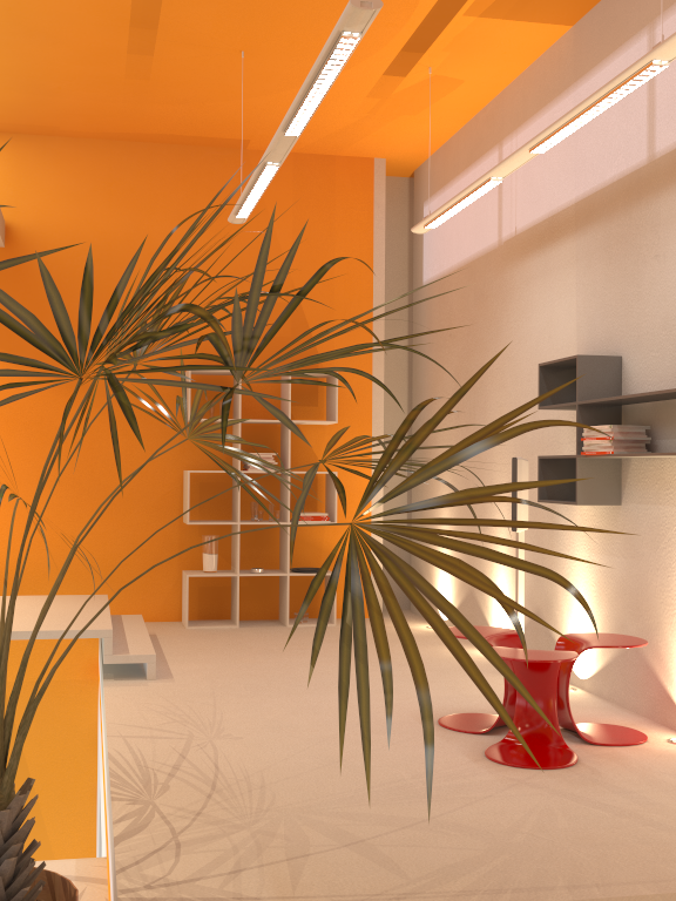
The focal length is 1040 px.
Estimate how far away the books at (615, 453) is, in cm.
523.9
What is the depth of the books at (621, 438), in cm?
524.0
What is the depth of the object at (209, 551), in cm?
817.5
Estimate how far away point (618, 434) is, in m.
5.246
